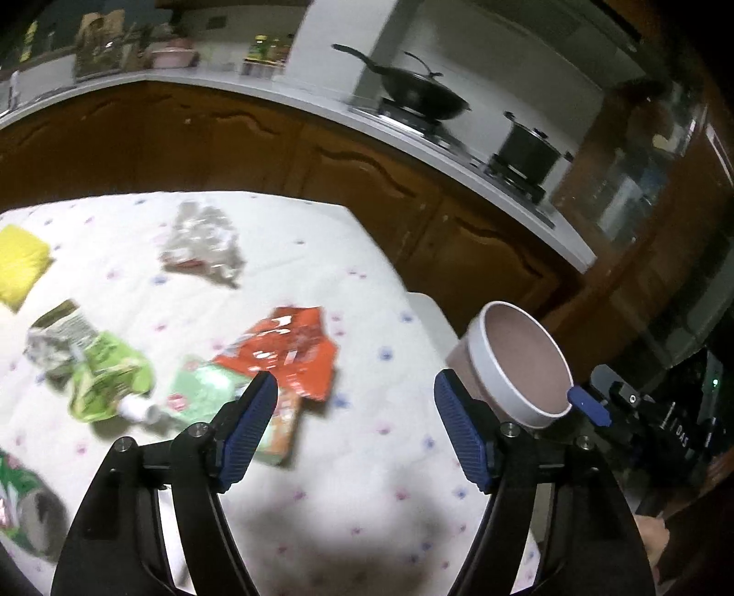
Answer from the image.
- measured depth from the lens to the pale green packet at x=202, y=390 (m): 0.16
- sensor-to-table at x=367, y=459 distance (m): 0.20
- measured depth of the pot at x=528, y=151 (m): 0.71
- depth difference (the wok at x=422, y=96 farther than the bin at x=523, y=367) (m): 0.29
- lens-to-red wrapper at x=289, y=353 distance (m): 0.20
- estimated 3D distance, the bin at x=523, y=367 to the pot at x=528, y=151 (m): 0.73
